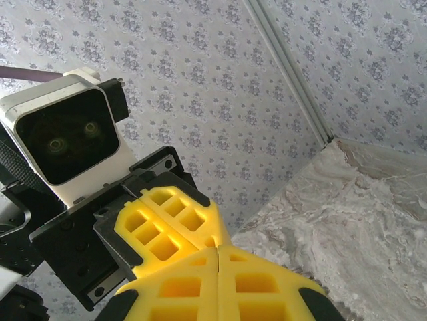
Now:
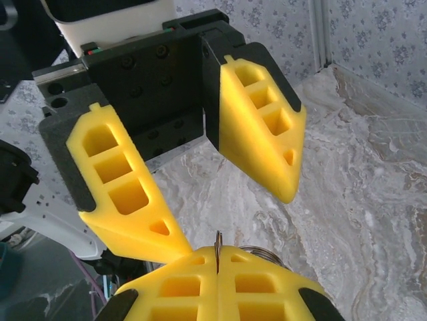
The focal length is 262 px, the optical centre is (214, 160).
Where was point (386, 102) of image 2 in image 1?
[399, 161]
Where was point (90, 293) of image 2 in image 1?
out of view
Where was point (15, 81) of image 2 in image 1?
moved
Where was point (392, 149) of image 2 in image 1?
[424, 206]
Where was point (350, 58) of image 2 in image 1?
[349, 130]
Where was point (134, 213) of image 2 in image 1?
moved
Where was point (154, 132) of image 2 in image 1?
moved
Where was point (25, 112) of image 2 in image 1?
hidden
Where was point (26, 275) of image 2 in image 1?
out of view
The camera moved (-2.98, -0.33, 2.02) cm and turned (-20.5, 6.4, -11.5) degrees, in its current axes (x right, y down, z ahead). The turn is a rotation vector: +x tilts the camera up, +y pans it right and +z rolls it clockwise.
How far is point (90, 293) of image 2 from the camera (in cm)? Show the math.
In image 1: out of view, so can't triangulate
Estimated depth: about 62.8 cm
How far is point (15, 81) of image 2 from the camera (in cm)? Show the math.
In image 1: it moved, so can't triangulate
Estimated depth: about 17.8 cm
